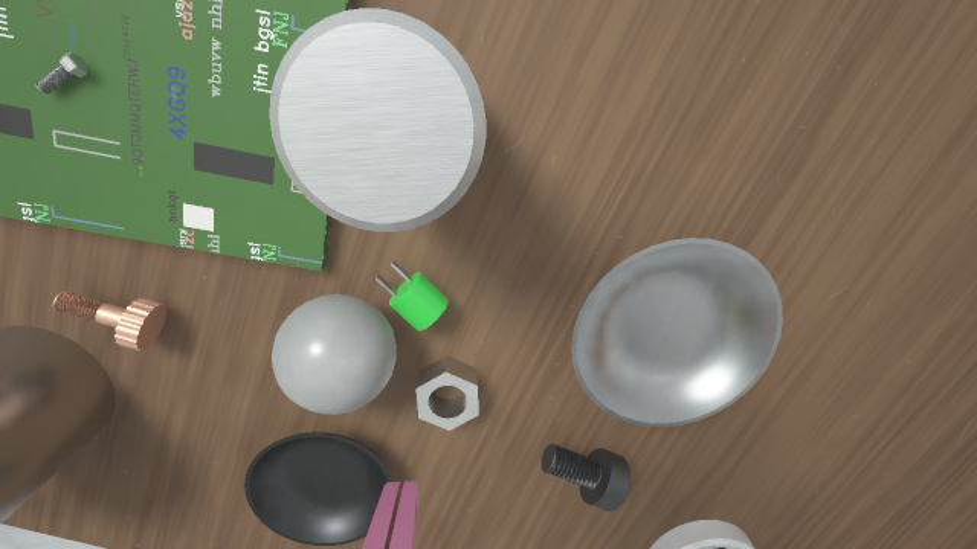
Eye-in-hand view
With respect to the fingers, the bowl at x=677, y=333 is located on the right.
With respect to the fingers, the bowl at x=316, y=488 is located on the left.
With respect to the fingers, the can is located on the left.
